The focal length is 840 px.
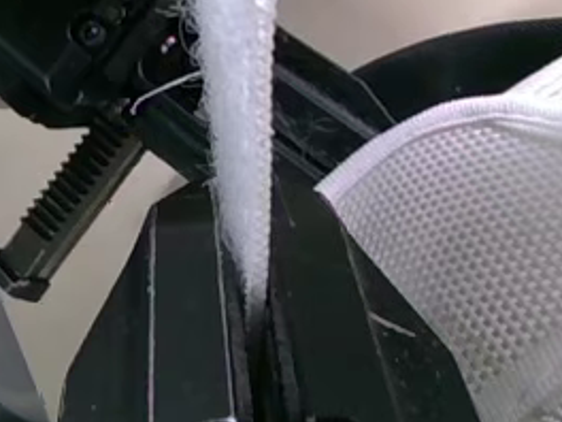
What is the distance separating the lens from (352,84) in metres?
0.136

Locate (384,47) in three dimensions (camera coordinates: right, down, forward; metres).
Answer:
(0.023, -0.037, 0.191)

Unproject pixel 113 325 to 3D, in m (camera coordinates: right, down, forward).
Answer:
(-0.014, 0.010, 0.068)

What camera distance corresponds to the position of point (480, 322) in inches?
3.92

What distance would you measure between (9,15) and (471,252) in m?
0.083

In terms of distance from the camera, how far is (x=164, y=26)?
5.40 inches

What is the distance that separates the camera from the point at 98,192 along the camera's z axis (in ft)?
0.552

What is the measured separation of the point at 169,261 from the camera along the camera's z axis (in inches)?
2.83

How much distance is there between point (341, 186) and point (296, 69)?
0.113ft

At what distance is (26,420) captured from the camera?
38.0 centimetres

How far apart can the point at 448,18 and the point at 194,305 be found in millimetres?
133

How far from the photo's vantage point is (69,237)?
0.555ft

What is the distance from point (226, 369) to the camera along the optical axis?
0.063 metres

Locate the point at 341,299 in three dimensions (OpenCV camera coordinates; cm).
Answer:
(0.5, 0.7, 7.0)

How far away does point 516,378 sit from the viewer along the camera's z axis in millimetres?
95

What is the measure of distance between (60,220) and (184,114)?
4.0cm

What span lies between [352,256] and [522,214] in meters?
0.038
